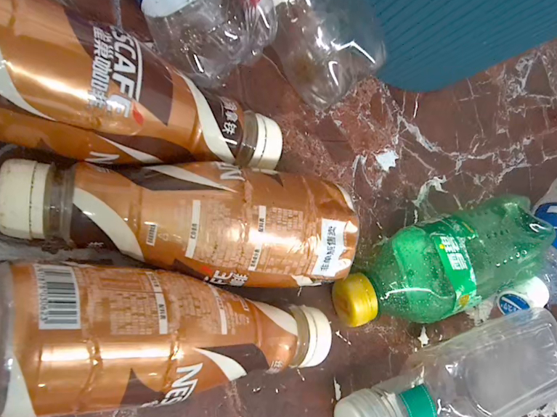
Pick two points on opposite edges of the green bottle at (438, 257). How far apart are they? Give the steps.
True span ~ 5.6 cm
Edge pixels: (423, 223), (462, 309)
Span in pixels = sqrt((462 - 423)**2 + (309 - 223)**2) = 94 px
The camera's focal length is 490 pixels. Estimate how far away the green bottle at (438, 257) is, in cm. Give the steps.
Distance from the camera = focal length * true span / span in pixels = 490 * 5.6 / 94 = 29.2 cm
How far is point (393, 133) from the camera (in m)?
0.362
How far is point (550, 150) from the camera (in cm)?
46.6
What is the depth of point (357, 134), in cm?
34.4
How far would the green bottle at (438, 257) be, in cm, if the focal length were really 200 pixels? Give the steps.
Distance from the camera = focal length * true span / span in pixels = 200 * 5.6 / 94 = 11.9 cm
